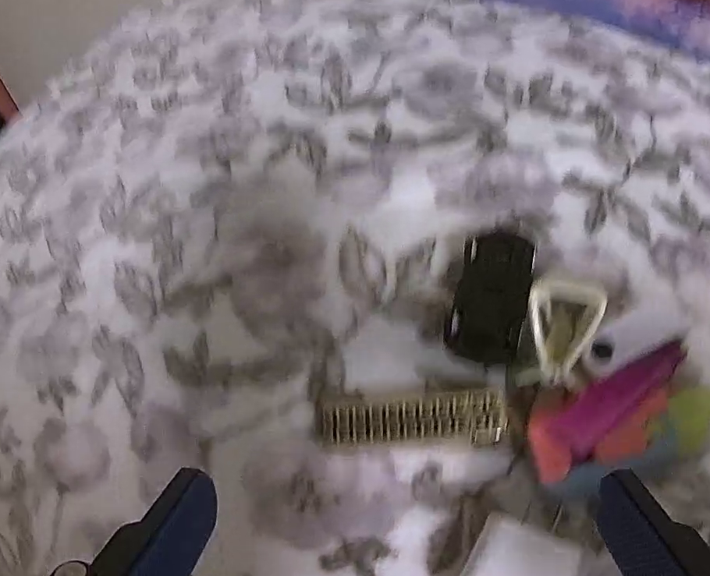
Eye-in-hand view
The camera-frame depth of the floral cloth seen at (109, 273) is 29.1 cm.
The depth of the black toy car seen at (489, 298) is 20.8 cm.
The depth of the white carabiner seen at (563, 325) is 17.9 cm.
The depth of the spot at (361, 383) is 22.3 cm.
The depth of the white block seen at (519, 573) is 14.7 cm.
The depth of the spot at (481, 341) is 20.0 cm.
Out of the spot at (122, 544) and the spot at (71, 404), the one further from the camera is the spot at (71, 404).
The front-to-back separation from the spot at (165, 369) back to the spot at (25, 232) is 9.6 cm.
